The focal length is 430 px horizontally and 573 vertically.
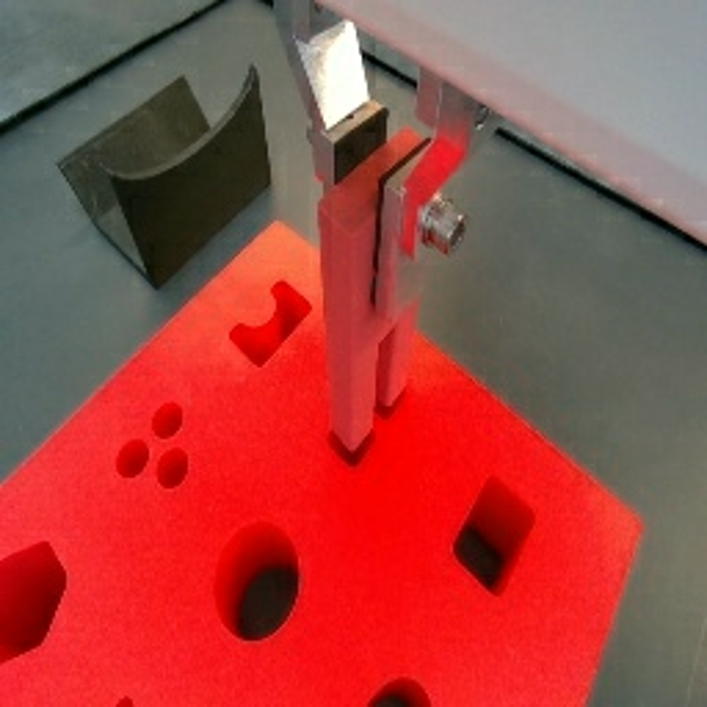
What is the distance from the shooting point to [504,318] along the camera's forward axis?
0.303 meters

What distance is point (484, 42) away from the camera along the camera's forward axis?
6.4cm

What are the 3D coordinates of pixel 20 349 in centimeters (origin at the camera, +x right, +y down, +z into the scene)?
(-22.0, -0.4, 29.0)

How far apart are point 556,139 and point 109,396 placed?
0.709 ft

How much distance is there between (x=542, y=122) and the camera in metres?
0.064

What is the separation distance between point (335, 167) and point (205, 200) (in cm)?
22.5

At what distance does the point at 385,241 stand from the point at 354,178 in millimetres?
17

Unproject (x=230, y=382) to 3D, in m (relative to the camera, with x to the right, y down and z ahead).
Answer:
(-0.058, 0.010, 0.219)

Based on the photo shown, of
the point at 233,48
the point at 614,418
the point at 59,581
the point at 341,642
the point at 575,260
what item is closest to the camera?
the point at 341,642

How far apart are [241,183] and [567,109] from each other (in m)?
0.310

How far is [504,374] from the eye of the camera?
0.282 m

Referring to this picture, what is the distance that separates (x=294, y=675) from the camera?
6.36 inches

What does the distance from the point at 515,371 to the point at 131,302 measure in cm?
26.9

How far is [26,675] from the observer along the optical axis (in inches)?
6.35

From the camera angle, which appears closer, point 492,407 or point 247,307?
point 492,407

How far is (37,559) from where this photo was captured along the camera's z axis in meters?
0.187

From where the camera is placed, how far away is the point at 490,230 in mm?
341

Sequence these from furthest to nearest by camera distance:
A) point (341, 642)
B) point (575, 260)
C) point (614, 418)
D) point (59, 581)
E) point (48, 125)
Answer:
point (48, 125), point (575, 260), point (614, 418), point (59, 581), point (341, 642)

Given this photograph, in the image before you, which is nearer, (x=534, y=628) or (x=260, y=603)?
(x=534, y=628)

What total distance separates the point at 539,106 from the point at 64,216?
389mm

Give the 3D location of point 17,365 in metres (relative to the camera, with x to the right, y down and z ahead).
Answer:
(-0.217, 0.005, 0.284)

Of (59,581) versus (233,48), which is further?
(233,48)

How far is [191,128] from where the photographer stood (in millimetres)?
377
